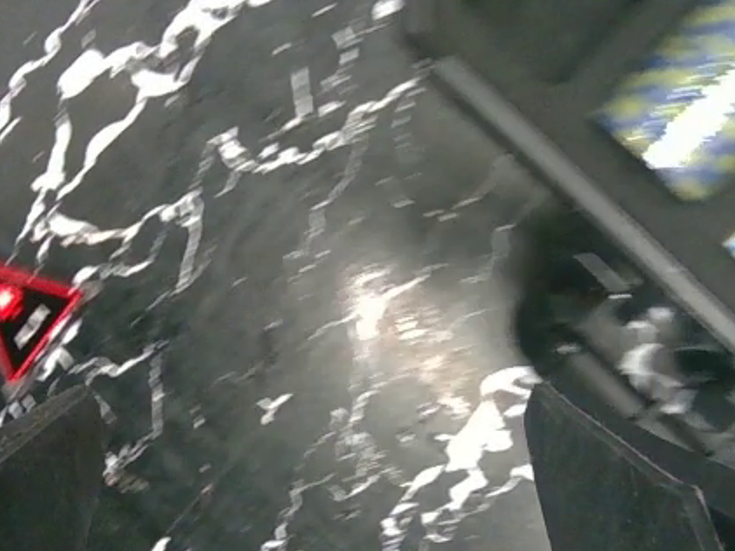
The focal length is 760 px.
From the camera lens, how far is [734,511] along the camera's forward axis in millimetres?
82

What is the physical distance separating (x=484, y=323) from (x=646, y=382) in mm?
62

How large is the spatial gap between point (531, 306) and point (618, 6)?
10.1cm

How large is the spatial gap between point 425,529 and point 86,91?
0.230 meters

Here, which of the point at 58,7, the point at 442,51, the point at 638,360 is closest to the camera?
the point at 442,51

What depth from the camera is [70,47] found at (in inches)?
12.25

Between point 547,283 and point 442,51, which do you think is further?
point 547,283

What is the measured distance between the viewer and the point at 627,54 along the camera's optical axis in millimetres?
217

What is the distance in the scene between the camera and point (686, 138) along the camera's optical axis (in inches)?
7.95

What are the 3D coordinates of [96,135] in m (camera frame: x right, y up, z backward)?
(-0.114, 0.059, -0.314)

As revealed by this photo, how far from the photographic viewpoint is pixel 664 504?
0.091 metres

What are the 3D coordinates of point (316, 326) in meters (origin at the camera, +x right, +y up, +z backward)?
(-0.021, -0.021, -0.306)

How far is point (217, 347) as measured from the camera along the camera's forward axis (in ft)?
1.040

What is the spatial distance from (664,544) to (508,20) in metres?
0.190

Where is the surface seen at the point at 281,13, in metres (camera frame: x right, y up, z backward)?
(-0.033, 0.100, -0.290)

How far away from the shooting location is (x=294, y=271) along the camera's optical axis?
0.998 ft

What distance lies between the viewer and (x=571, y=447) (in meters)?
0.123

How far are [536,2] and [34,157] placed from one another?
217 mm

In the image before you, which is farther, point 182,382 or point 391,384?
point 182,382

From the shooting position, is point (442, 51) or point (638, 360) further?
point (638, 360)

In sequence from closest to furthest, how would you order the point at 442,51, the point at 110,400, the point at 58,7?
1. the point at 442,51
2. the point at 58,7
3. the point at 110,400

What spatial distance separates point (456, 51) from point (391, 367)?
5.01 inches

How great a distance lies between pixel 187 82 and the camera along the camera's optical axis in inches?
11.90
